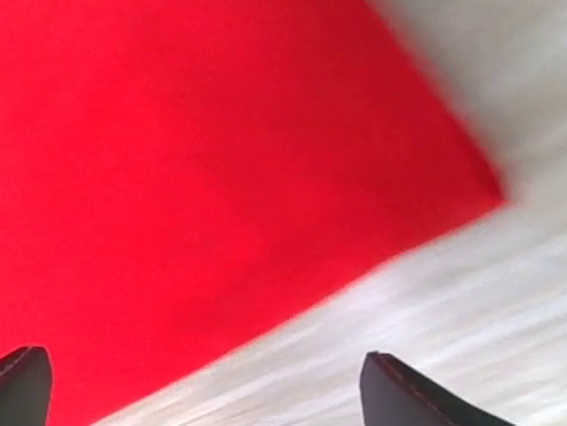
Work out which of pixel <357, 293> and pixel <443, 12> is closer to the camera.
pixel <443, 12>

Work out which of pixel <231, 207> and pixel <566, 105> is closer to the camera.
pixel <566, 105>

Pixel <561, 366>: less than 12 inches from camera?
yep

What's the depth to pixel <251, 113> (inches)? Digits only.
8.0

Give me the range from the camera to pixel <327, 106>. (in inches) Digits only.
7.6

